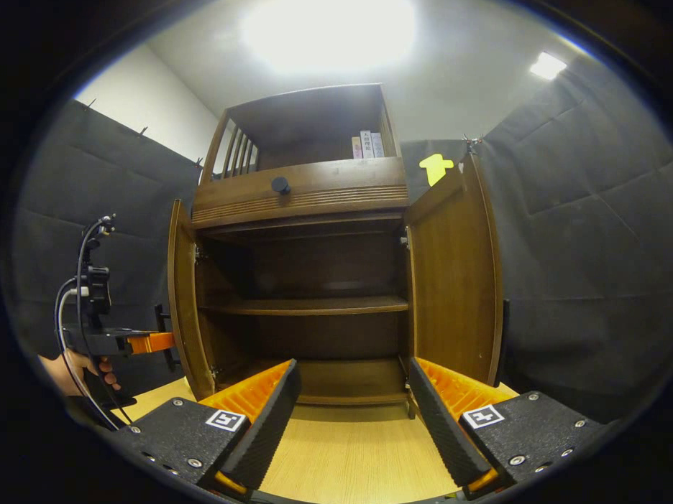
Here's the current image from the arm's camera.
### Is the camera more than 100 centimeters away from the wooden shoe cabinet seen at (309,189)?
No.

### From the camera's point of view, is the spot at (238,159) or the spot at (287,194) farther away?
The spot at (238,159).

### How far away does the inner shelf seen at (309,306) sit from the point where this was shot in cm? No need to be exact.
55 centimeters.

### Estimate, in the real 3D scene, the distance from the spot at (287,194) to the inner shelf seen at (309,306). Answer in cm. No need to be exact.
31 centimeters.

### Tell me the distance from the camera to the spot at (369,393). Answer in cm. No need to be exact.
52 centimeters.

### Could you check if the round knob seen at (280,185) is closer to the camera than 22 centimeters?
No.

### Measure the straight-line distance from the wooden shoe cabinet seen at (309,189) to the round knob seen at (280,185). Answer in cm. No need to be exact.
7 centimeters.

### What distance is there between the spot at (369,393) and the spot at (431,423) in cm? No need to be exact.
57 centimeters.

